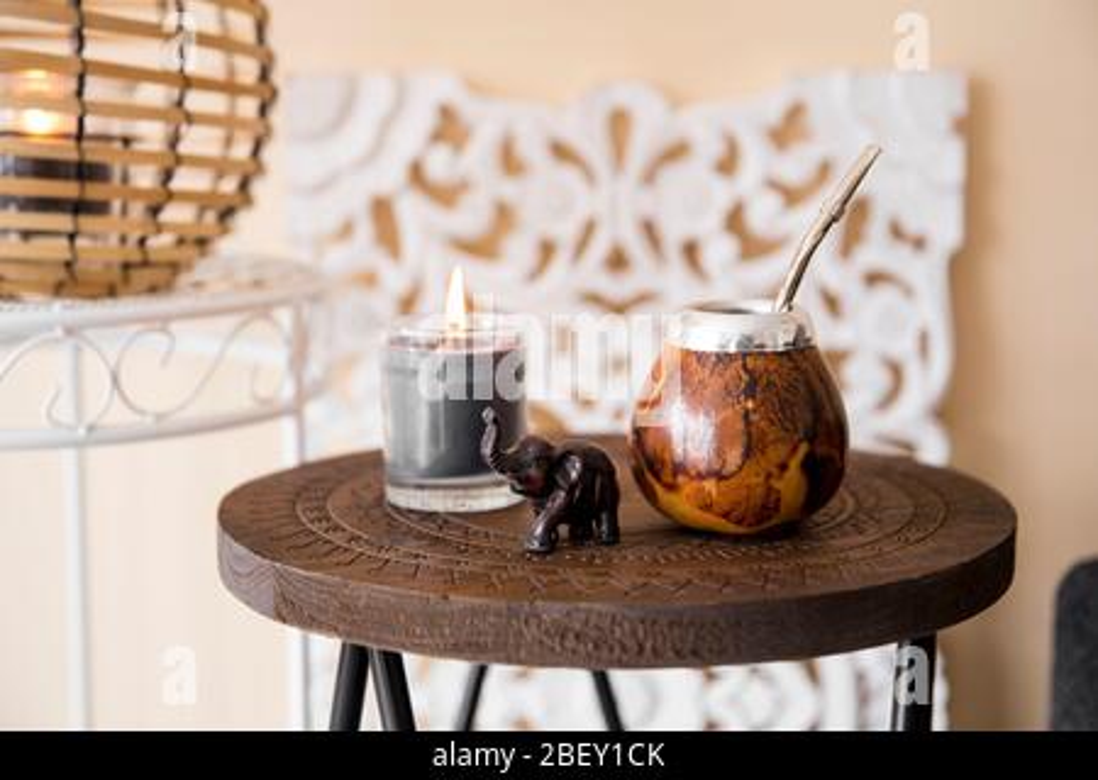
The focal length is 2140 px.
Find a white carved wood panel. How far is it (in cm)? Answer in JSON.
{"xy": [645, 254], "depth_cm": 142.1}
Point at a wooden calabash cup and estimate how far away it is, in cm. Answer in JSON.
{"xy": [740, 420], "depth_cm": 90.3}
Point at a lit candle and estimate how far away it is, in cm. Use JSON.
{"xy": [450, 405], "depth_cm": 96.2}
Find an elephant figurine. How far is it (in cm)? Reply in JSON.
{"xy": [557, 486], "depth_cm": 91.2}
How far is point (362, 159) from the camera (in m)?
1.421
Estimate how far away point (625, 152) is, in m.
1.415
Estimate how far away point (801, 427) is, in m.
0.907
